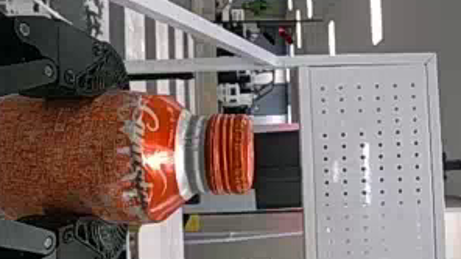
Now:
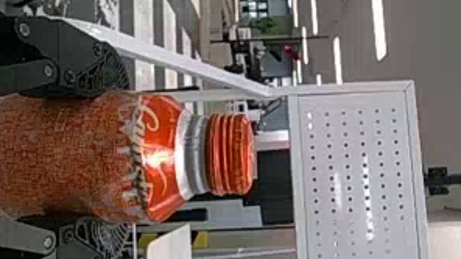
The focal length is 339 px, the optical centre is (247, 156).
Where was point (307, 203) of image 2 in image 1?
[317, 185]
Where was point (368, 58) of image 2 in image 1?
[363, 42]
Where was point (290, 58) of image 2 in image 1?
[283, 41]
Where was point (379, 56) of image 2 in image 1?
[375, 41]
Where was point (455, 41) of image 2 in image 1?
[454, 26]
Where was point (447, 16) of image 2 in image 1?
[447, 0]
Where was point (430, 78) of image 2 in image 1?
hidden
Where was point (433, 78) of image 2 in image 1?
hidden
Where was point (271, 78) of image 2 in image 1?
hidden
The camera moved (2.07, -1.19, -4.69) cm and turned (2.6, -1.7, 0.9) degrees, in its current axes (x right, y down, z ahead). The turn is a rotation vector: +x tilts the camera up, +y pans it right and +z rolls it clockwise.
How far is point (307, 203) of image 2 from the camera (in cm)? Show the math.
In image 1: (317, 185)
Lens distortion: small
Without the rotation = (317, 185) rotated by (-2.6, 1.7, -0.9) degrees = (329, 200)
Shift in x = 329 − 307 = 22 px
Pixels from centre = 329 − 247 = 82 px
Depth = (focal length × move right − pixels from centre × move ahead) / shift = (339 × 2.07 − 82 × (-4.69)) / 22 = (701.73 − (-384.58)) / 22 = 1086.31 / 22 = 49.4 cm
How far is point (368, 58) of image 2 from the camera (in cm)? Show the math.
In image 1: (363, 42)
Lens distortion: small
Without the rotation = (363, 42) rotated by (-2.6, 1.7, -0.9) degrees = (371, 56)
Shift in x = 371 − 368 = 3 px, too small to triangulate
Estimated depth ≈ 441.0 cm
